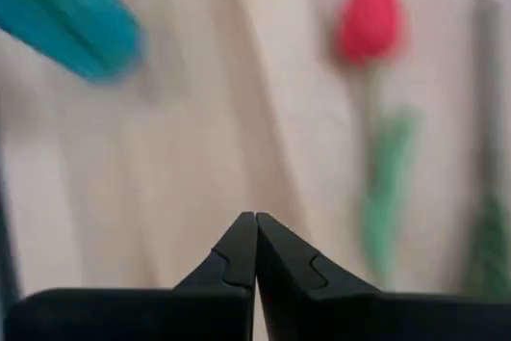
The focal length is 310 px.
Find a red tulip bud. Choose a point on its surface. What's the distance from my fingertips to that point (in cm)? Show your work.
Where the fingertips would meet: at (257, 222), depth ≈ 10.9 cm
Red tulip bud: at (370, 32), depth ≈ 15.1 cm
Forward = object depth - fingertip depth = 15.1 - 10.9 = 4.2 cm
Right of the fingertips ≈ 6.0 cm
Down from the fingertips ≈ -8.6 cm
Distance = √(forward² + right² + down²) = √(4.2² + 6.0² + (-8.6)²) = 11.3 cm
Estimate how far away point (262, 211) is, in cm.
17.9
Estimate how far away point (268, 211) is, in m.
0.179
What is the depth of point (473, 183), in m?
0.165
